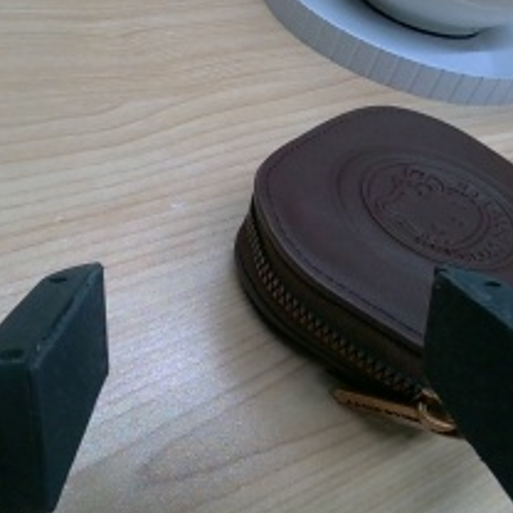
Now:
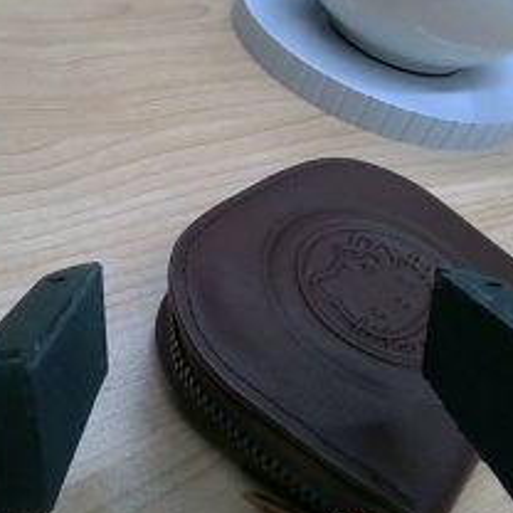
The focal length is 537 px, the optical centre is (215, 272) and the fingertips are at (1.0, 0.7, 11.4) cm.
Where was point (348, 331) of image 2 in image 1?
[415, 243]
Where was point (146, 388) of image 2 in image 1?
[230, 309]
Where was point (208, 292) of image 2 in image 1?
[290, 213]
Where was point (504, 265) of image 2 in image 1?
out of view
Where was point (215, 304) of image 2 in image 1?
[298, 223]
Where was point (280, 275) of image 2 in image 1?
[349, 199]
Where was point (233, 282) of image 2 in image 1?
[310, 205]
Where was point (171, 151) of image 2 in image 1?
[223, 111]
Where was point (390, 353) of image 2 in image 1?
[453, 260]
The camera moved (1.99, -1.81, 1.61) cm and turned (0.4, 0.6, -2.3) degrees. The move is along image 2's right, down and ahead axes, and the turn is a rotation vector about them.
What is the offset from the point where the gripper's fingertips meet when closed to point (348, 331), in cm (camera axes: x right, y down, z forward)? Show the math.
In image 1: (415, 243)
Lens distortion: small
With the camera's turn undone = (415, 243) rotated by (-0.4, -0.6, 2.3) degrees = (409, 255)
Shift in y = 255 - 331 = -76 px
Pixels from centre = 255 - 272 = -17 px
Depth = (focal length × move down - pixels from centre × move ahead) / shift = (537 × (-1.81) - (-17) × 1.61) / (-76) = (-971.97 - (-27.37)) / (-76) = -944.6 / (-76) = 12.4 cm
Right of the camera = (x - centre x) × depth / focal length = (348 - 215) × 12.4 / 537 = 3.1 cm
Down from the camera = (y - centre y) × depth / focal length = (331 - 272) × 12.4 / 537 = 1.4 cm
From the fingertips = (right, down, depth) - fingertips = (3.1, 1.4, 12.4) - (1.0, 0.7, 11.4) = (2.1, 0.7, 1.0) cm
Would closing now pinch that exact spot? maybe
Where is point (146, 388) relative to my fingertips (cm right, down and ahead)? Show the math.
In image 1: (230, 309)
Lens distortion: small
With the camera's turn undone = (230, 309) rotated by (-0.4, -0.6, 2.3) degrees = (223, 313)
Shift in x = 223 - 146 = 77 px
Pixels from centre = 223 - 215 = 8 px
Depth = (focal length × move right - pixels from centre × move ahead) / shift = (537 × 1.99 - 8 × 1.61) / 77 = (1068.63 - 12.88) / 77 = 1055.75 / 77 = 13.7 cm
Right of the camera = (x - centre x) × depth / focal length = (146 - 215) × 13.7 / 537 = -1.8 cm
Down from the camera = (y - centre y) × depth / focal length = (388 - 272) × 13.7 / 537 = 3.0 cm
From the fingertips = (right, down, depth) - fingertips = (-1.8, 3.0, 13.7) - (1.0, 0.7, 11.4) = (-2.8, 2.3, 2.3) cm
Would closing now pinch that exact spot? no
